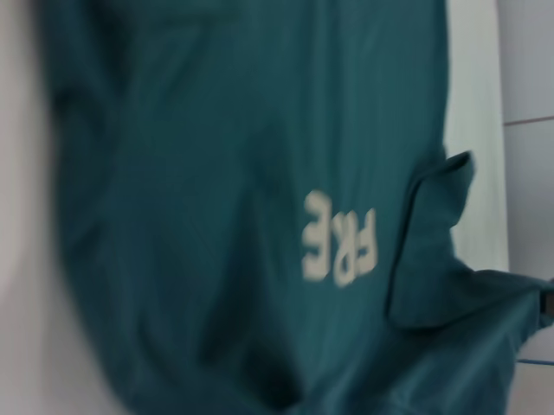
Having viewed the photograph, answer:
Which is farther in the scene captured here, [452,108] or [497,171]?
[497,171]

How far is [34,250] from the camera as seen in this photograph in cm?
18.8

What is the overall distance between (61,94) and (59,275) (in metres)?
0.07

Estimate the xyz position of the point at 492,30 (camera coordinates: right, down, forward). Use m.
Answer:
(0.340, -0.279, 0.821)

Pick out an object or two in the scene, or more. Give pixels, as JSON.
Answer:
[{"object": "shirt", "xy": [225, 215]}]

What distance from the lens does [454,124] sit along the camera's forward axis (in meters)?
0.62

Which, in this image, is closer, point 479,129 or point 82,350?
point 82,350

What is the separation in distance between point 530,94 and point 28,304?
0.86 m

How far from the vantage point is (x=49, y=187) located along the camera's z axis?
0.633 feet

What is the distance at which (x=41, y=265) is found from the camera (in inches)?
7.46

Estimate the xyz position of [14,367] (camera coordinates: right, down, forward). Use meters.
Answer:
(-0.087, 0.053, 0.181)

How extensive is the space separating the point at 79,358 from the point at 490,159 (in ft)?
2.30

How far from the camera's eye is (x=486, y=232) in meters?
0.73

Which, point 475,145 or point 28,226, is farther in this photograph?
point 475,145

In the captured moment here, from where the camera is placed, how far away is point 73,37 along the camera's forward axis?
19.3cm

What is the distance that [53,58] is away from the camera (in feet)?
0.63

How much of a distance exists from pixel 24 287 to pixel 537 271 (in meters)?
0.85

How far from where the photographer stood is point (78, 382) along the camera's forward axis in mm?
200
